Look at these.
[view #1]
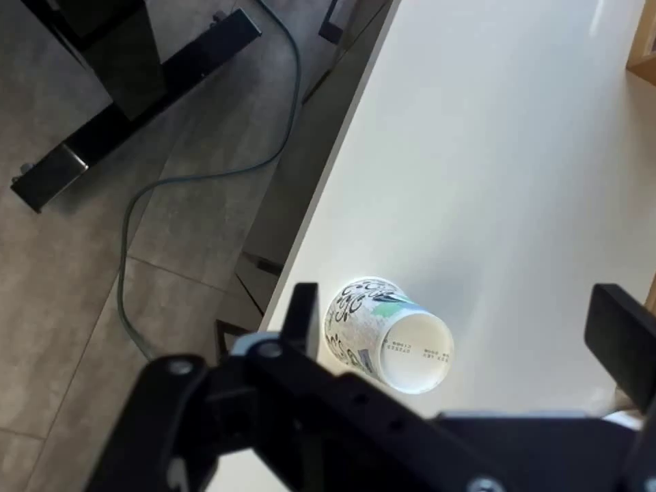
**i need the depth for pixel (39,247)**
about 47.0 inches

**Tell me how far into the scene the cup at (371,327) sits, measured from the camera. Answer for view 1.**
about 14.6 inches

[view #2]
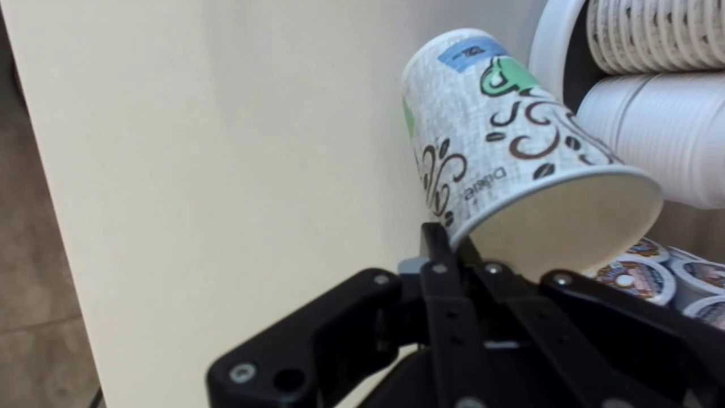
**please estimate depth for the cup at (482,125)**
about 6.1 inches

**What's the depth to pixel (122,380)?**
about 10.8 inches

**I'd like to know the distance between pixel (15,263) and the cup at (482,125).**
about 47.2 inches

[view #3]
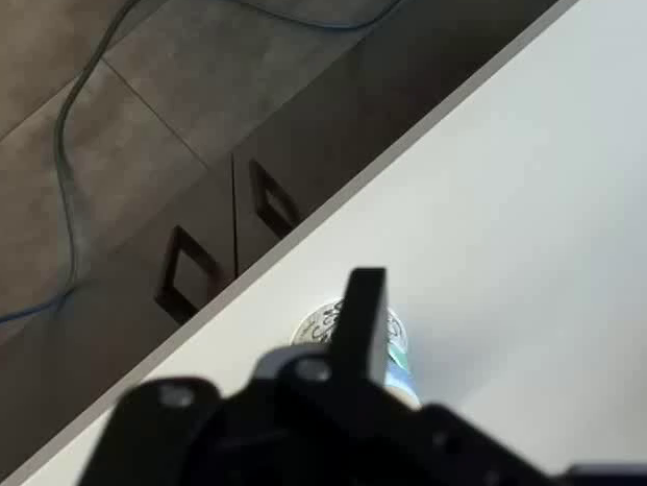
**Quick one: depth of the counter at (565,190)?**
about 22.1 inches

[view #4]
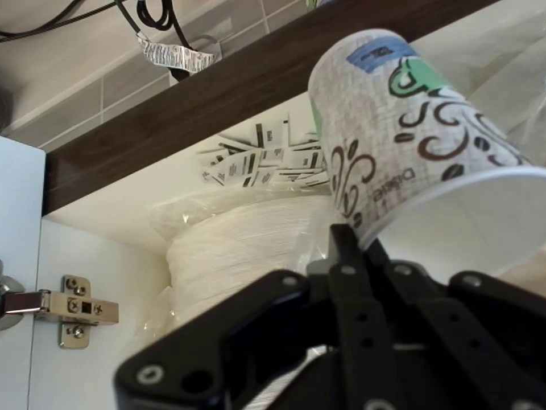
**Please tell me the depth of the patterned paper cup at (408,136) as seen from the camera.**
about 5.8 inches

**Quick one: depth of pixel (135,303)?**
about 14.8 inches

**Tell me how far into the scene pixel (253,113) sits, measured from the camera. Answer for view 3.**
about 54.3 inches

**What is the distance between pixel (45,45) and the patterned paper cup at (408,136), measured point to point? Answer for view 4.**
about 39.7 inches

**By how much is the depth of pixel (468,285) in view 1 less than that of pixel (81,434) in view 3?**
3.0 inches

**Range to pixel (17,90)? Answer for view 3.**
about 52.6 inches

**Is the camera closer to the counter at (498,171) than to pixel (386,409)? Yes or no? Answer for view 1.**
no

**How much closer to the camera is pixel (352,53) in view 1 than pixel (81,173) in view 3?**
24.3 inches

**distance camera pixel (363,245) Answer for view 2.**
about 12.6 inches

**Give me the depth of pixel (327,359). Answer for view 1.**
about 18.1 inches

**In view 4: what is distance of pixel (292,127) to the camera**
about 10.8 inches

